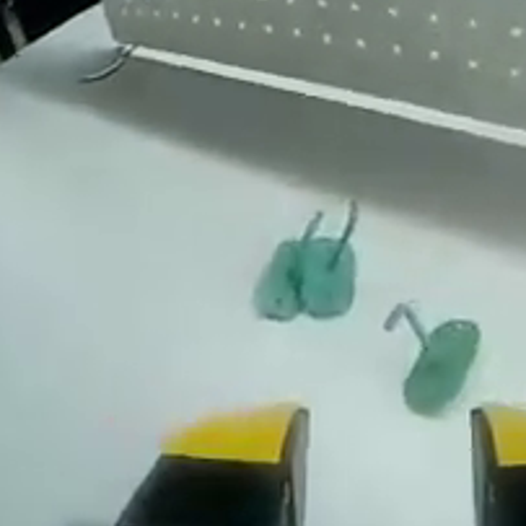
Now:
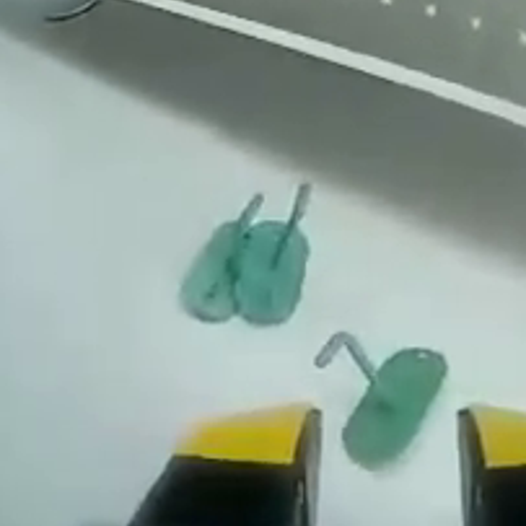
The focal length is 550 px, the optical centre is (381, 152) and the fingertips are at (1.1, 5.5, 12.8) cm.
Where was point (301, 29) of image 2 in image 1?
[318, 78]
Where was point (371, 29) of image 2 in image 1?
[380, 74]
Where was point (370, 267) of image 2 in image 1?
[411, 270]
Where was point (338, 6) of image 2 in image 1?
[351, 57]
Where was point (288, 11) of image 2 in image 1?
[305, 63]
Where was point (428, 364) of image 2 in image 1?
[466, 333]
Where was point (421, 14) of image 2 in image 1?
[425, 59]
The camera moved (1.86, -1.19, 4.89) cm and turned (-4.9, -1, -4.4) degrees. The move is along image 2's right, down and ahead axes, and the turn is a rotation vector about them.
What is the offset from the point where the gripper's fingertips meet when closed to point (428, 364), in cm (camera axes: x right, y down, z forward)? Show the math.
Same point in image 1: (466, 333)
Lens distortion: significant, but it mostly cancels in the depth
Corrected for the turn = (466, 333) rotated by (4.9, 1, 4.4) degrees = (462, 289)
Parallax in y = 289 - 364 = -75 px
Pixels from centre = 289 - 152 = 137 px
Depth = (focal length * move down - pixels from centre * move ahead) / parallax = (550 * (-1.19) - 137 * 4.89) / (-75) = (-654.5 - 669.93) / (-75) = -1324.43 / (-75) = 17.7 cm
Right of the camera ≈ 1.6 cm
Down from the camera ≈ 7.2 cm
From the fingertips = (right, down, depth) - fingertips = (1.6, 7.2, 17.7) - (1.1, 5.5, 12.8) = (0.5, 1.7, 4.9) cm
If I closed now, would that point be between the fingertips? no
